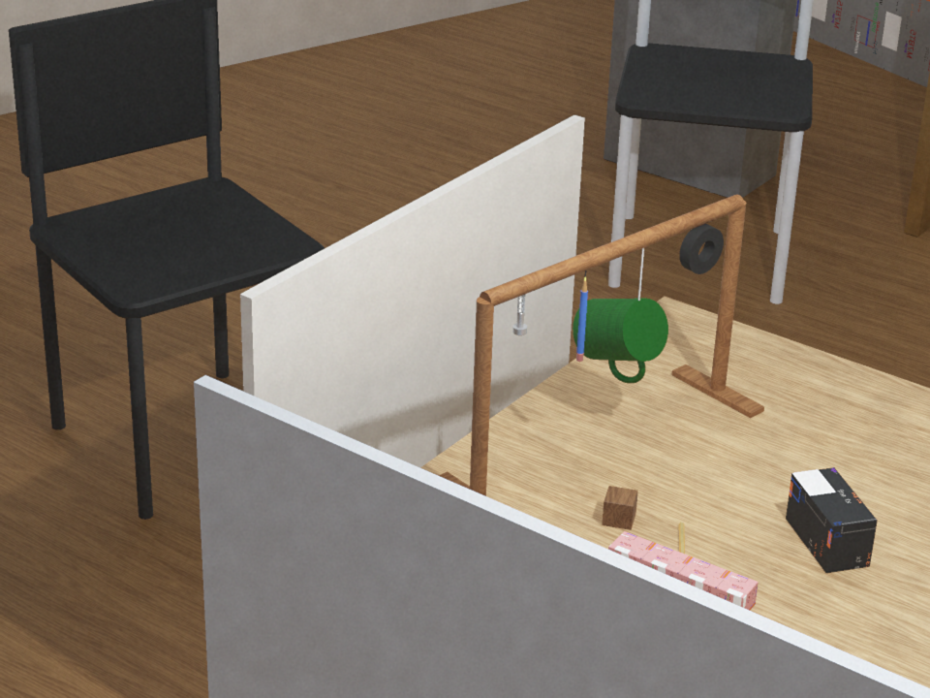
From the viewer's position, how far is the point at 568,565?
1948mm

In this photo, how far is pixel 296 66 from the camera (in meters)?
5.65

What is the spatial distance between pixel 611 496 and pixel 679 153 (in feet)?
8.35

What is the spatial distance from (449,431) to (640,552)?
68.8 centimetres

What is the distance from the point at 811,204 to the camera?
4.91 metres

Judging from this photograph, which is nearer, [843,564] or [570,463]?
[843,564]

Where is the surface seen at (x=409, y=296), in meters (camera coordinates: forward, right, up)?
(2.839, -0.083, 0.079)

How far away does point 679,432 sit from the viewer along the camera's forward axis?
275.9 centimetres

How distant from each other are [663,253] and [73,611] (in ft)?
6.17

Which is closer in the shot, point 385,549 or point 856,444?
point 385,549

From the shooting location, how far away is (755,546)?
2517mm

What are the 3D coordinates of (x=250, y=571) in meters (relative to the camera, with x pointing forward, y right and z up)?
(2.274, -0.257, -0.267)

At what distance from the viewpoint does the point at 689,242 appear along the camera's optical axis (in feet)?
8.67

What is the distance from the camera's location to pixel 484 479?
2.55 metres

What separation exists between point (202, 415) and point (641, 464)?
2.402 feet

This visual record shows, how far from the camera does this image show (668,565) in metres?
2.41

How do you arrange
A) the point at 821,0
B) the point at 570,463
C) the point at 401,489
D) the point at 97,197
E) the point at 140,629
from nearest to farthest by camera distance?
1. the point at 401,489
2. the point at 570,463
3. the point at 140,629
4. the point at 97,197
5. the point at 821,0
